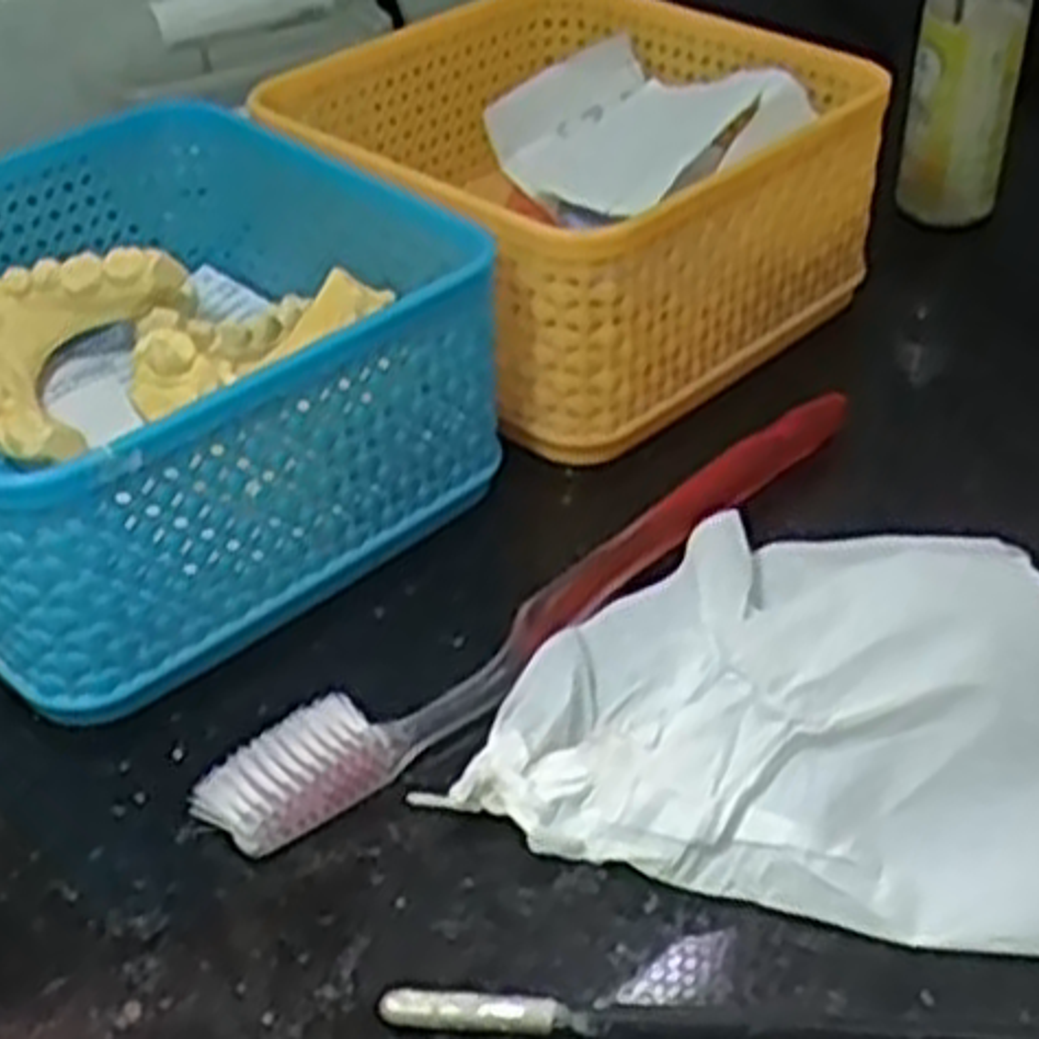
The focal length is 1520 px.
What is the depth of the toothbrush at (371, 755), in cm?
32.7
